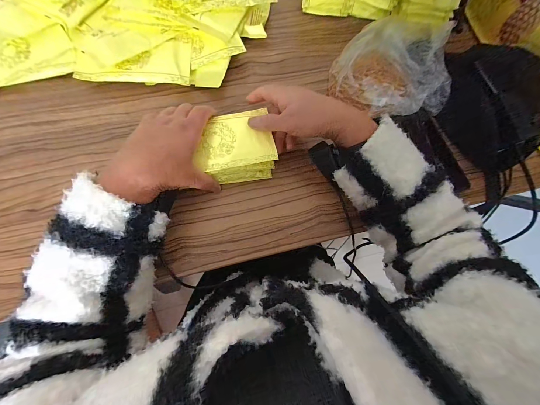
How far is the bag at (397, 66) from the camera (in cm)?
38.8
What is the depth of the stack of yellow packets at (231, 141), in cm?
34.7
